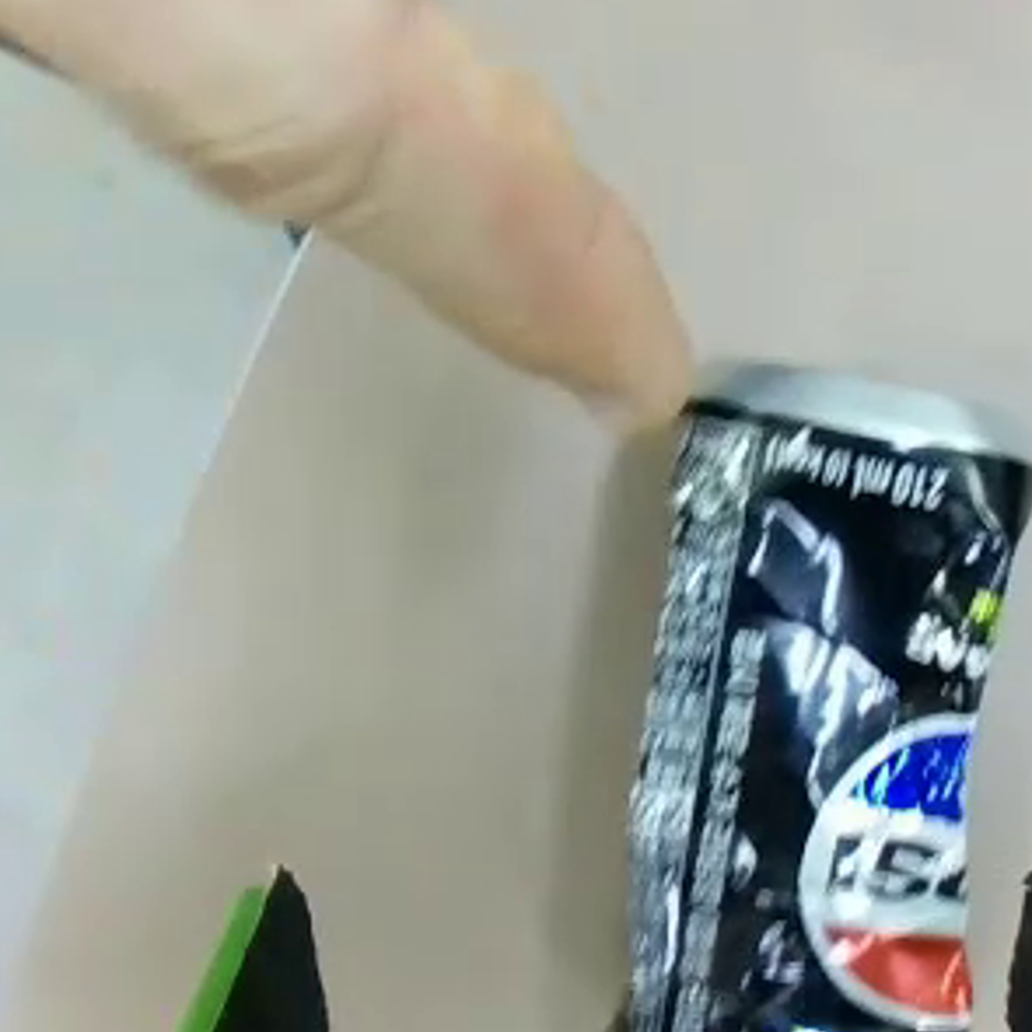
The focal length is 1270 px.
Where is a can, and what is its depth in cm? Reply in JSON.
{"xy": [827, 806], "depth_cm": 15.2}
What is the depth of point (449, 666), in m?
0.197
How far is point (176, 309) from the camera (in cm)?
104.5
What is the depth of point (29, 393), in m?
1.049
